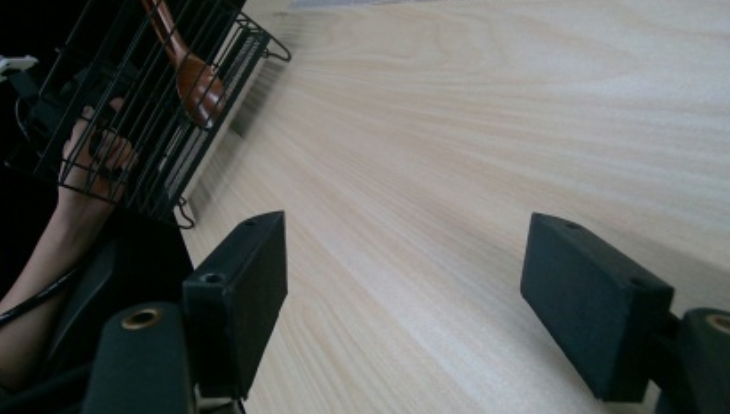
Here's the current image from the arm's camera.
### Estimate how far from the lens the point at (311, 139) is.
roughly 28.4 cm

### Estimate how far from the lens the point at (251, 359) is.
roughly 7.7 cm

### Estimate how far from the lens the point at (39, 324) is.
roughly 45.5 cm

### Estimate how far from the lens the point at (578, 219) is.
roughly 13.2 cm

